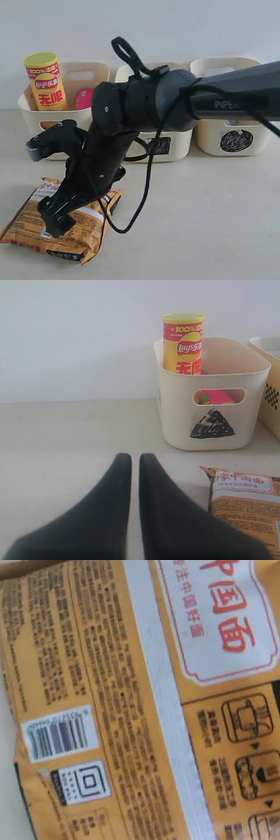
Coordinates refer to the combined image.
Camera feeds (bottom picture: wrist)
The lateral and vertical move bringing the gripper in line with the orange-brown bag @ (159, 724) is 0.004 metres to the right and 0.022 metres up.
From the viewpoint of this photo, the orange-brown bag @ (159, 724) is 0.134 metres away.
